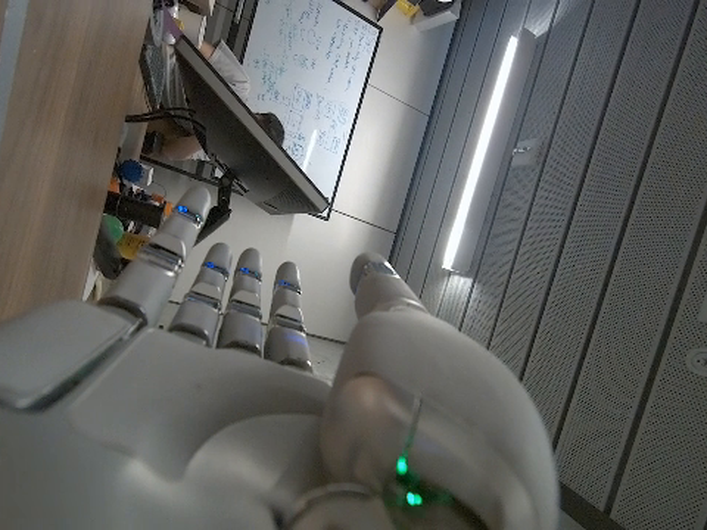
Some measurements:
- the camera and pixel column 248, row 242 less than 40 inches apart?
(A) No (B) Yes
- (A) No
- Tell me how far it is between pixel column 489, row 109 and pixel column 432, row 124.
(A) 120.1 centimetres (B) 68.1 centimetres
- (B) 68.1 centimetres
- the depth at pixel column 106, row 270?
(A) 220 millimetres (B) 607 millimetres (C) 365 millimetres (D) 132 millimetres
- (B) 607 millimetres
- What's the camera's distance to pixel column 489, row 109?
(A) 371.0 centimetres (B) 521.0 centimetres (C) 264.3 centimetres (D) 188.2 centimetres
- (D) 188.2 centimetres
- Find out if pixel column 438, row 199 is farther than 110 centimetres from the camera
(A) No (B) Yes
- (B) Yes
